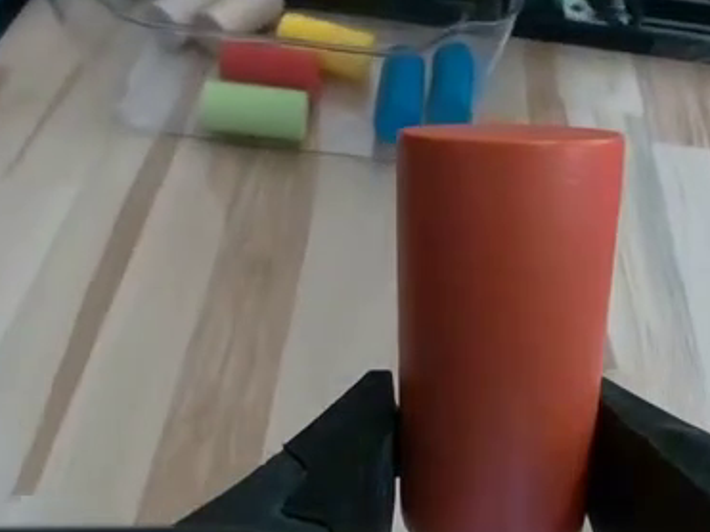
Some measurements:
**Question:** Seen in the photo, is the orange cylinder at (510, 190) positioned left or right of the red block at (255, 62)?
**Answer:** Right.

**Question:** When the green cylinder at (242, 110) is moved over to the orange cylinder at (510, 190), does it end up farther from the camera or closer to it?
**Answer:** Closer.

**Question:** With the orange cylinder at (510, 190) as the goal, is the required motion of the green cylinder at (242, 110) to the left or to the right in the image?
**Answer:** Right.

